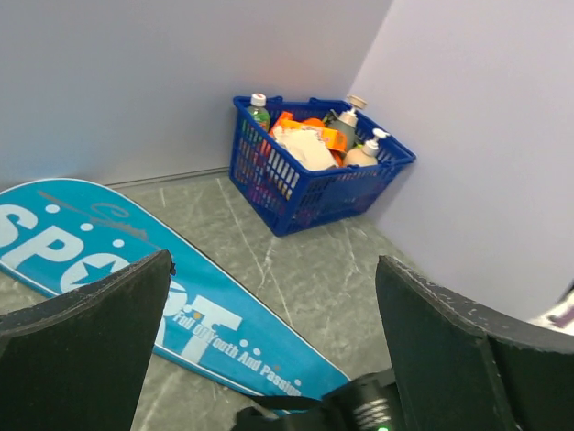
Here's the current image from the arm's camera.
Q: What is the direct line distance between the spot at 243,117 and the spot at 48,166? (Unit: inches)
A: Roughly 15.1 in.
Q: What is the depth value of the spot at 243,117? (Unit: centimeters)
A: Roughly 76.7 cm.
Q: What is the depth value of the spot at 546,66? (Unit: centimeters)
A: Roughly 67.9 cm.
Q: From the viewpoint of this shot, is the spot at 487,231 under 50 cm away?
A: No.
